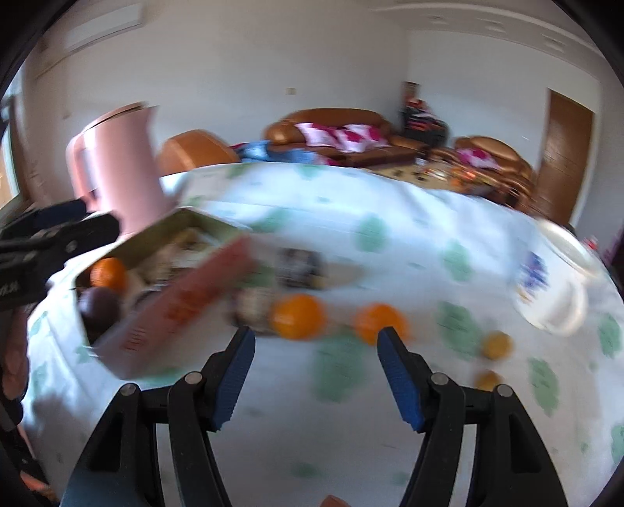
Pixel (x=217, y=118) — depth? 199.8 cm.
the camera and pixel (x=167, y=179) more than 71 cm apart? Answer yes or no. No.
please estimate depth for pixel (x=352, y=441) 12.5 cm.
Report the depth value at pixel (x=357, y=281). 24.8 cm.
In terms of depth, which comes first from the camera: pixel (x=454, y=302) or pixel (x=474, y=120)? Pixel (x=454, y=302).
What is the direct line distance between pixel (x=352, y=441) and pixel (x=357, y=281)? 15.9 cm.
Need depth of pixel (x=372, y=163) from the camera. 233.8 cm.
